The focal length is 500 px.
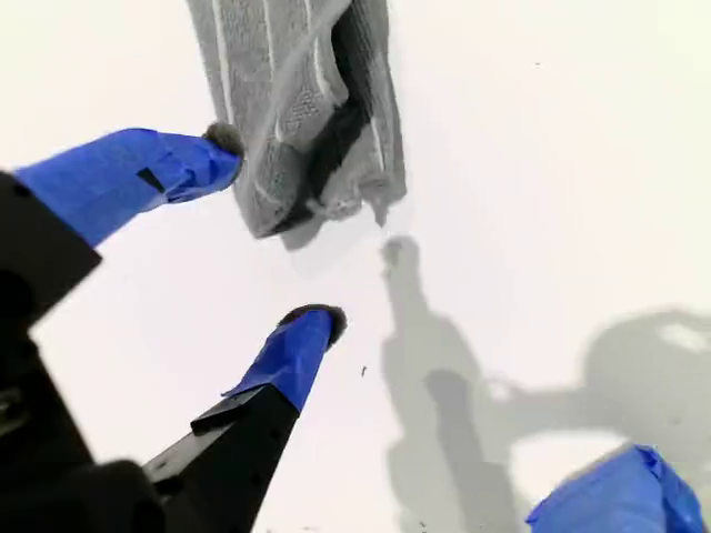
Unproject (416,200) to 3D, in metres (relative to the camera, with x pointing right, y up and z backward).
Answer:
(0.026, 0.030, -0.228)

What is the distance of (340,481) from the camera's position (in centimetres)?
27.0

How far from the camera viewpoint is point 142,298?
0.345m

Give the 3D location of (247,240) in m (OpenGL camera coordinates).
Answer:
(-0.064, 0.014, -0.286)

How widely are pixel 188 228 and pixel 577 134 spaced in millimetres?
224

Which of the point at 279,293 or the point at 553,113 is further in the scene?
the point at 279,293

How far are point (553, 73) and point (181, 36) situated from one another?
0.204m

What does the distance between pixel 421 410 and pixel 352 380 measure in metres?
0.040

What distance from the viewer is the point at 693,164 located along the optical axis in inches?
6.71

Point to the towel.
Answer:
(294,100)

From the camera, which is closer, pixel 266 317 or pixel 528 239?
pixel 528 239

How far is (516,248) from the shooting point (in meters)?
0.206

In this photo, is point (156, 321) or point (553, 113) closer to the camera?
point (553, 113)

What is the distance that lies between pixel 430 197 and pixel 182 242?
0.169 m

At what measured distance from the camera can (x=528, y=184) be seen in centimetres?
20.1

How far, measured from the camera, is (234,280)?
11.58 inches

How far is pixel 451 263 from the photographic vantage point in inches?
8.75

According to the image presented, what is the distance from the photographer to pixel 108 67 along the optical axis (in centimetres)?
32.3
